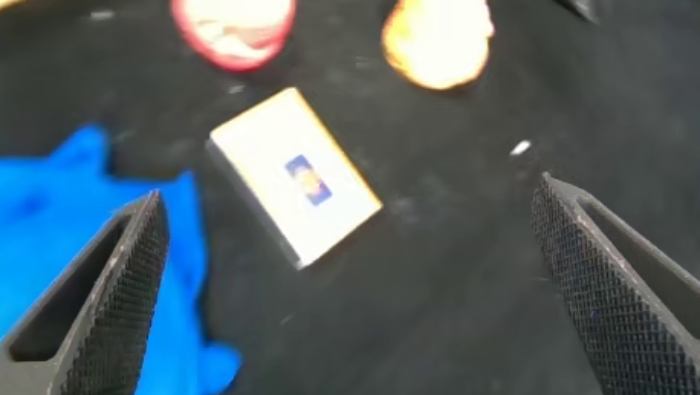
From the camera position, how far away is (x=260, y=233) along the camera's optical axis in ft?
0.96

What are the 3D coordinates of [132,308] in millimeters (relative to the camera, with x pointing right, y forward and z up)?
(-43, 94, -22)

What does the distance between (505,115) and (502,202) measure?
7.8 centimetres

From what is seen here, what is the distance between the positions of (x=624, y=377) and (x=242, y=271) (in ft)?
0.73

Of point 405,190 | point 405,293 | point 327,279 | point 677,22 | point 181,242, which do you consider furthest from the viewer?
point 677,22

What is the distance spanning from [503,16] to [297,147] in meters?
0.26

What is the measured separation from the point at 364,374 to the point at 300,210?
0.345 feet

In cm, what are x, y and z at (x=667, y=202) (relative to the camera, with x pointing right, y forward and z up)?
(28.4, 46.6, -0.5)

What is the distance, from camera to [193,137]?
0.969 ft

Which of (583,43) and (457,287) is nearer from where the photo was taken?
(457,287)

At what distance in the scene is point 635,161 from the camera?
46.4 centimetres

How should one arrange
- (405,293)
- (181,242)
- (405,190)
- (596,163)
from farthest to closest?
(596,163) > (405,190) > (405,293) > (181,242)

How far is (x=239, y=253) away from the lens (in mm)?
285

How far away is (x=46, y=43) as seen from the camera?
276mm

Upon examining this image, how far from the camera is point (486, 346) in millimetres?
337

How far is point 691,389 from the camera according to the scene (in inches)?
2.92

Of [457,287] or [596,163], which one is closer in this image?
[457,287]

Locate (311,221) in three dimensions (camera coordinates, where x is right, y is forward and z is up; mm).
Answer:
(-24, 293, -14)

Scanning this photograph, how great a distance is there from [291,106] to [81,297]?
0.24 m

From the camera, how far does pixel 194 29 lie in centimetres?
28.6

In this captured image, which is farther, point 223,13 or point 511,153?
point 511,153

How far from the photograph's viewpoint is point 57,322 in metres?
0.08

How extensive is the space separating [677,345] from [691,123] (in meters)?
0.54
